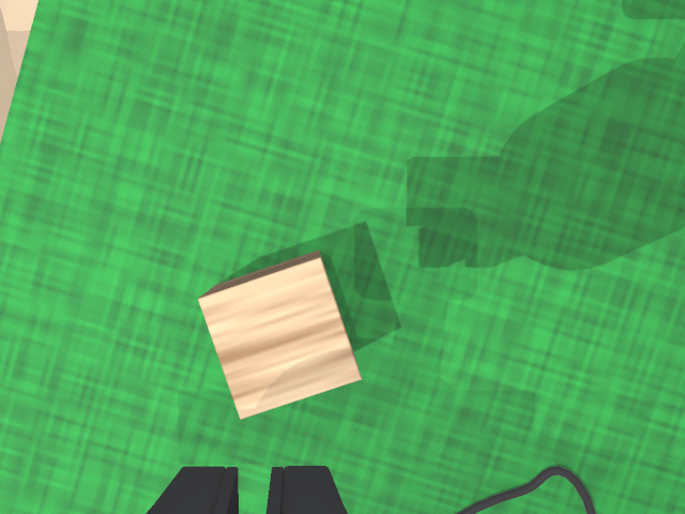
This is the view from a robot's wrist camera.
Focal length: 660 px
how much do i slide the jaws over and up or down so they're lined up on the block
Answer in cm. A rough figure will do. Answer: right: 0 / up: 1
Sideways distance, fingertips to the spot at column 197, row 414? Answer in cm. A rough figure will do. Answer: left: 4
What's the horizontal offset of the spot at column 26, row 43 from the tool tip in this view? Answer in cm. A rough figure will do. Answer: left: 11
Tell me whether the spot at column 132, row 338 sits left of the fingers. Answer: yep
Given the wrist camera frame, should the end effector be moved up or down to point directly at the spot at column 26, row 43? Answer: up
